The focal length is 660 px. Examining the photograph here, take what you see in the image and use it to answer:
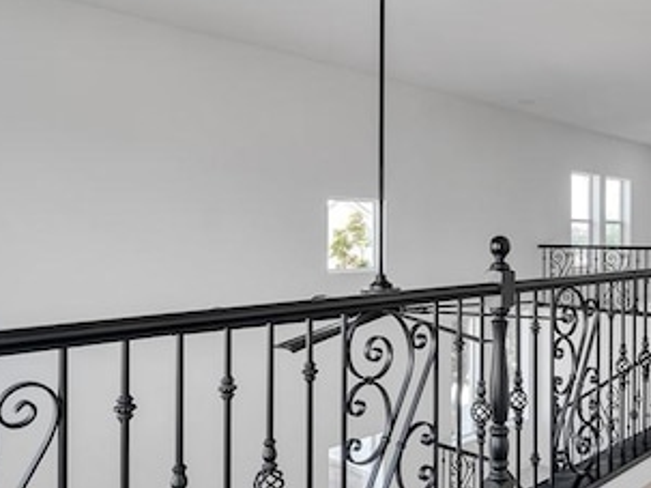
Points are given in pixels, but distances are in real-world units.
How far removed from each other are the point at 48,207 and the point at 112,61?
112 cm

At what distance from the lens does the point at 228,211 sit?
18.1 ft

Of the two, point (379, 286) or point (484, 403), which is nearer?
point (484, 403)

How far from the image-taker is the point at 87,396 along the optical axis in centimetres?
469

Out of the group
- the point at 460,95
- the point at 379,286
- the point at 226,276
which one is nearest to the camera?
the point at 379,286

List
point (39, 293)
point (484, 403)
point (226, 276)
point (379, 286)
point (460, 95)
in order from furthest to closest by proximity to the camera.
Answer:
point (460, 95) > point (226, 276) > point (39, 293) > point (379, 286) > point (484, 403)

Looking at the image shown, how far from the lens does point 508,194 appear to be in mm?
7944

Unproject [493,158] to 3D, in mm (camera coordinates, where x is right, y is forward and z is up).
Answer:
(2053, 7745, 1044)

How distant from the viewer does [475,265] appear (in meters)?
7.49

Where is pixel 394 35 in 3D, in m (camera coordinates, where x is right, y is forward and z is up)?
(0.57, 5.19, 1.64)

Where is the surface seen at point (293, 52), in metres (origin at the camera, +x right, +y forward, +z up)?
(-0.23, 5.83, 1.64)

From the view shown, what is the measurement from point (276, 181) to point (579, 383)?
12.2 feet

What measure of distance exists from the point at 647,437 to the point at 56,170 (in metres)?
3.98

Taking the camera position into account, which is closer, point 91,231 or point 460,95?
point 91,231

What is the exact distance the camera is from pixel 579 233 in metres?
9.23

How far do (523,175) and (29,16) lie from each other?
564 centimetres

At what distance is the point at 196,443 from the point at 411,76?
3.86 metres

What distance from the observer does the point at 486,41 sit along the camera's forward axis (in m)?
5.19

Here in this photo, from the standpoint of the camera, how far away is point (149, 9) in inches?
193

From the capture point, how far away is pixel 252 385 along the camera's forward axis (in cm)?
554

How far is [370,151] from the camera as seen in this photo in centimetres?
639

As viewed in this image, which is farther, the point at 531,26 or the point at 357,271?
the point at 357,271

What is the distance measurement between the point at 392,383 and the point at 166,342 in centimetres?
264
